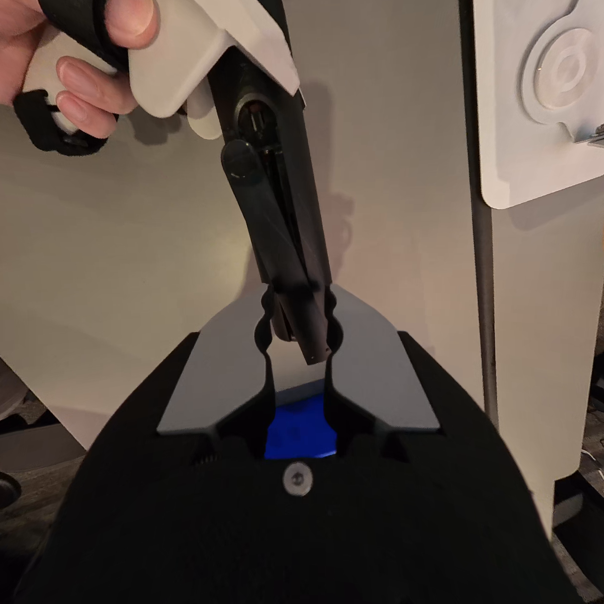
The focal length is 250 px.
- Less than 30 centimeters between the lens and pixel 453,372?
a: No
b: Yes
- a
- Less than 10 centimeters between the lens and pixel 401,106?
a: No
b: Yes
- a
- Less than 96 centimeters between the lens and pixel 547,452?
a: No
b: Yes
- b
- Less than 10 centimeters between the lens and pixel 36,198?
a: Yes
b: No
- b
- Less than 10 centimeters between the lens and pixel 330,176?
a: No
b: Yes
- a
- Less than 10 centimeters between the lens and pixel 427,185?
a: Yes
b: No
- b
